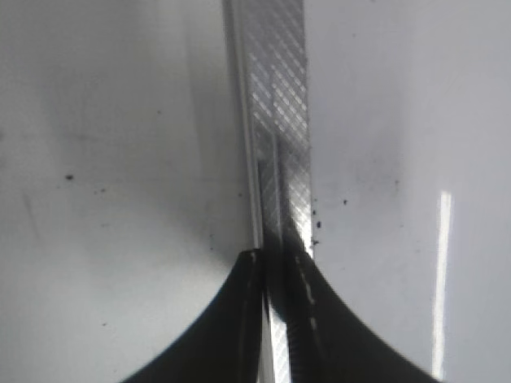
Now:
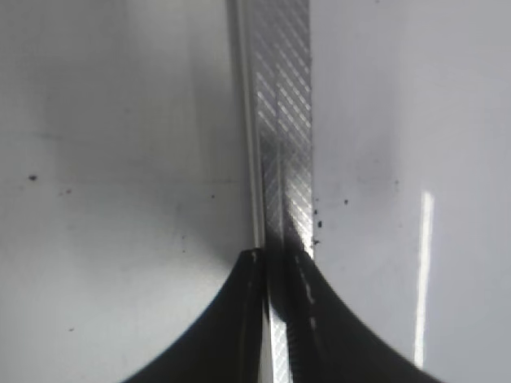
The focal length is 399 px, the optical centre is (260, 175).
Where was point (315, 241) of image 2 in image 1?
[314, 242]
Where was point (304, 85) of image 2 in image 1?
[300, 86]
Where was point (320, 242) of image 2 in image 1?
[319, 243]
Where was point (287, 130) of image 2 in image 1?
[284, 130]
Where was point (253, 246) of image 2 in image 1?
[253, 247]
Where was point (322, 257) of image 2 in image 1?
[322, 257]
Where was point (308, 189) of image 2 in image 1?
[306, 190]
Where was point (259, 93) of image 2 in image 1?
[254, 94]
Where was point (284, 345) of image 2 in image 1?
[284, 345]
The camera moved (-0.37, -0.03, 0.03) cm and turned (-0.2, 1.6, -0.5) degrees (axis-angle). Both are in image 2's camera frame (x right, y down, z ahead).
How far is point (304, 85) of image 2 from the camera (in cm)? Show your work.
Same point in image 1: (300, 86)
Lens distortion: small
Without the rotation = (300, 86) rotated by (0.2, -1.6, 0.5) degrees = (290, 85)
Shift in x = 290 - 304 = -14 px
Pixels from centre = 290 - 260 = 30 px
Depth = (focal length · move right - pixels from centre · move ahead) / shift = (399 · (-0.37) - 30 · 0.03) / (-14) = (-147.63 - 0.9) / (-14) = -148.53 / (-14) = 10.6 cm
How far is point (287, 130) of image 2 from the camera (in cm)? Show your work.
Same point in image 1: (284, 130)
Lens distortion: small
Without the rotation = (284, 130) rotated by (0.2, -1.6, 0.5) degrees = (273, 129)
Shift in x = 273 - 287 = -14 px
Pixels from centre = 273 - 260 = 13 px
Depth = (focal length · move right - pixels from centre · move ahead) / shift = (399 · (-0.37) - 13 · 0.03) / (-14) = (-147.63 - 0.39) / (-14) = -148.02 / (-14) = 10.6 cm
